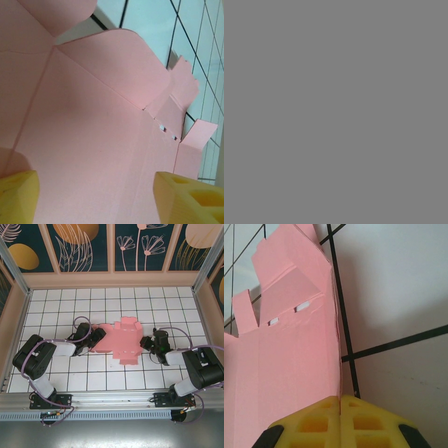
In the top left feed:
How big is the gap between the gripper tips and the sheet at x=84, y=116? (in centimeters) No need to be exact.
5 centimeters
